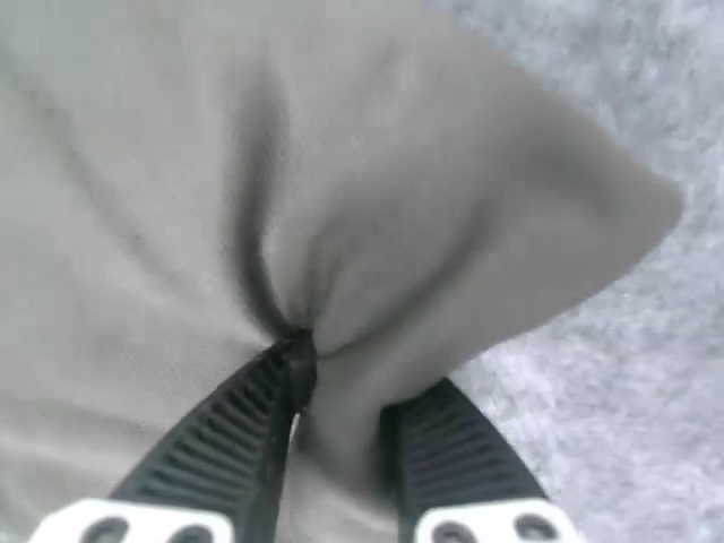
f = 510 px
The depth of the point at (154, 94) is 0.115 meters.
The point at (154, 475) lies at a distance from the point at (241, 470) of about 0.014 meters.
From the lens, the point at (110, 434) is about 0.148 meters away.
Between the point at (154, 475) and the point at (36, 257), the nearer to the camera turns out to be the point at (154, 475).
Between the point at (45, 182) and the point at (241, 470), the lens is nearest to the point at (241, 470).
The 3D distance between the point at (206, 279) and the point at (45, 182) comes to 0.045 meters.
